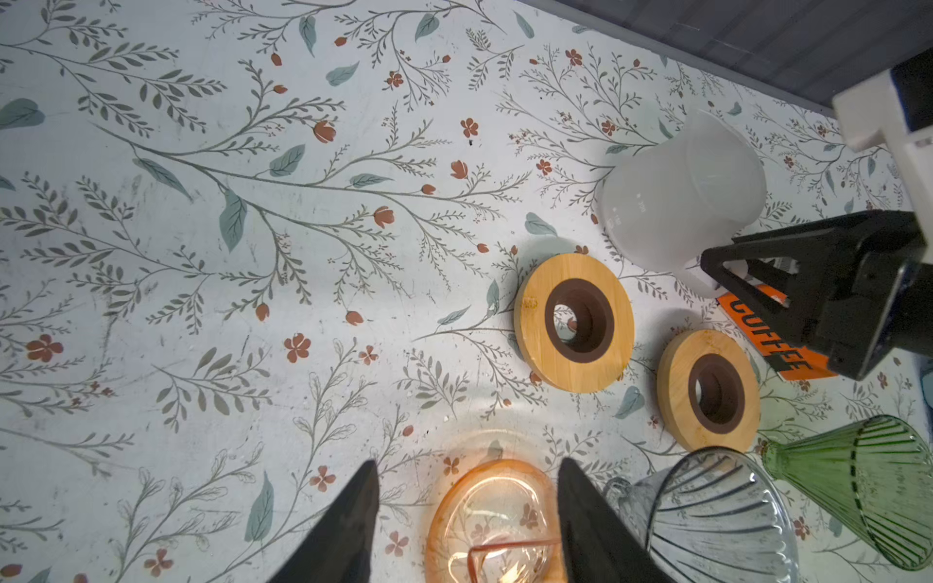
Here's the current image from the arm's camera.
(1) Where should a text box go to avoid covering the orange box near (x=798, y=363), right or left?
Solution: Left
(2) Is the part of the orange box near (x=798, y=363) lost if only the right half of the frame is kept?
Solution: No
